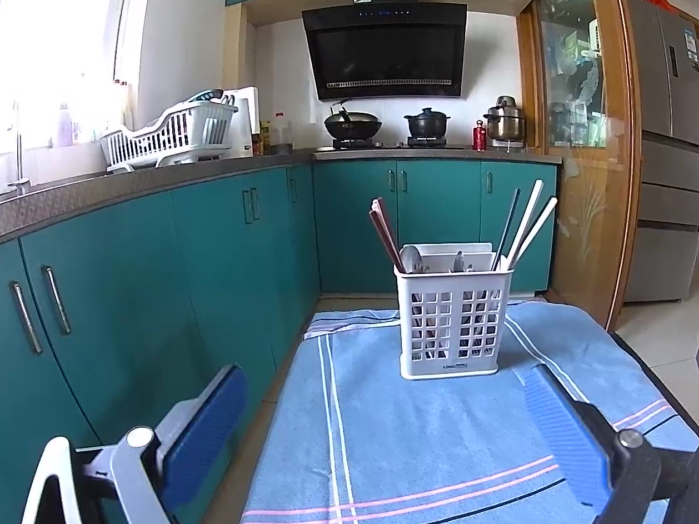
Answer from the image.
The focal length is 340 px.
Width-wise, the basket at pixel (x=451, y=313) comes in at 0.135m.
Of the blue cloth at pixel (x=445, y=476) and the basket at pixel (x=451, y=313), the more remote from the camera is the basket.
